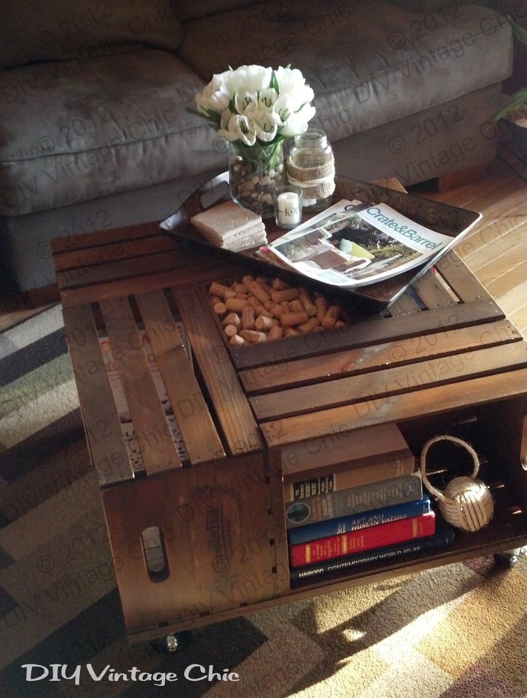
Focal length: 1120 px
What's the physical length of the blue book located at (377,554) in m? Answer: Around 0.28 m.
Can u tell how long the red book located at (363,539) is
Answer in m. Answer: Around 0.24 m.
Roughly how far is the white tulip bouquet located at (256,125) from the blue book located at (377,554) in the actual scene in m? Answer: Around 0.76 m.
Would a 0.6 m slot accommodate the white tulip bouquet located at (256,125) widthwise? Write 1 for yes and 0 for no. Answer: 1
